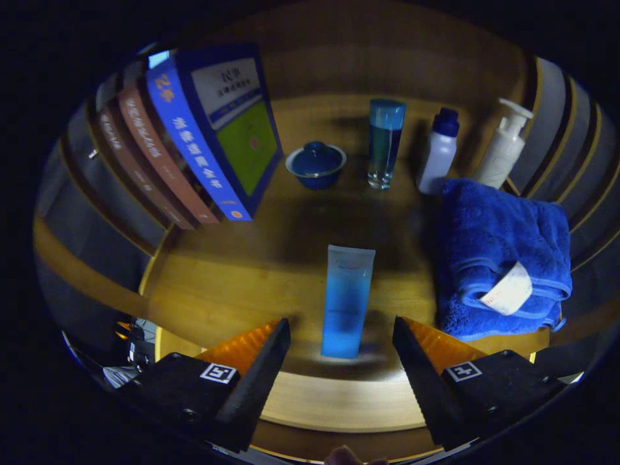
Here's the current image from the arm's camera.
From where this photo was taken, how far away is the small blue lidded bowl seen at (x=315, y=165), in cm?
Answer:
23.6cm
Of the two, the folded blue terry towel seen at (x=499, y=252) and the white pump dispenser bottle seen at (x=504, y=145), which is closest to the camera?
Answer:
The folded blue terry towel
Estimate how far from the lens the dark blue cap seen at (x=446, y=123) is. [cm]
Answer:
15.7cm
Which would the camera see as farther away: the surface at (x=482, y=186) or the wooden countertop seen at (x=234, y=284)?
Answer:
The wooden countertop seen at (x=234, y=284)
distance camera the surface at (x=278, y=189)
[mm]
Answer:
295mm
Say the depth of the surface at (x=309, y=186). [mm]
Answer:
270mm
